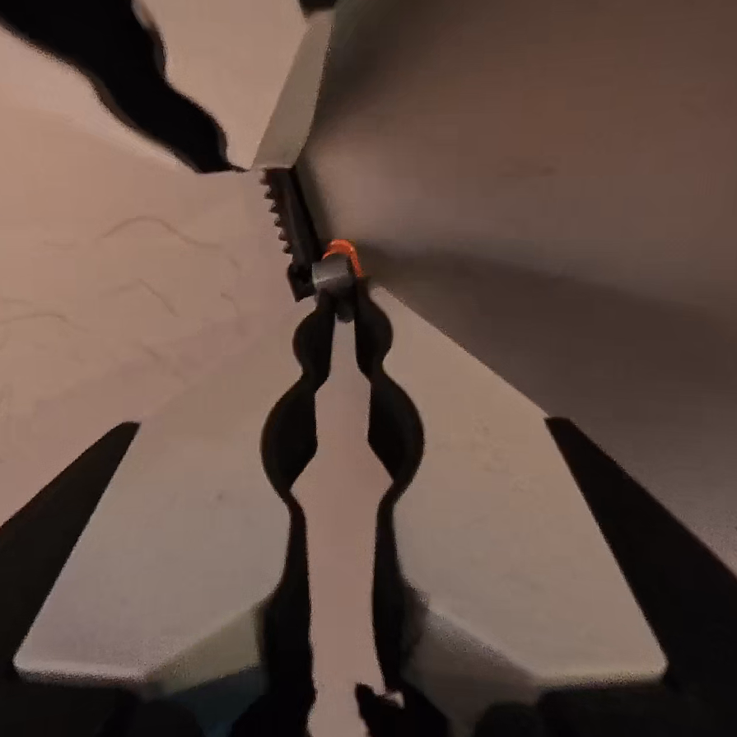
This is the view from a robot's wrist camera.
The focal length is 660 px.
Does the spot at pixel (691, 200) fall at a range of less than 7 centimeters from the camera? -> No
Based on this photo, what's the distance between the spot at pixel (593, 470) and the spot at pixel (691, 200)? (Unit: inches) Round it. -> 3 inches
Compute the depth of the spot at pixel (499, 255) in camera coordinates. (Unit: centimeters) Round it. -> 15 centimeters
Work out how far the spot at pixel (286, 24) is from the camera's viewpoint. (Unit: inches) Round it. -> 3 inches
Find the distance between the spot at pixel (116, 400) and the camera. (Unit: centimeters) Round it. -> 19 centimeters
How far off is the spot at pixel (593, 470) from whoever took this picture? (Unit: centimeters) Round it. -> 9 centimeters
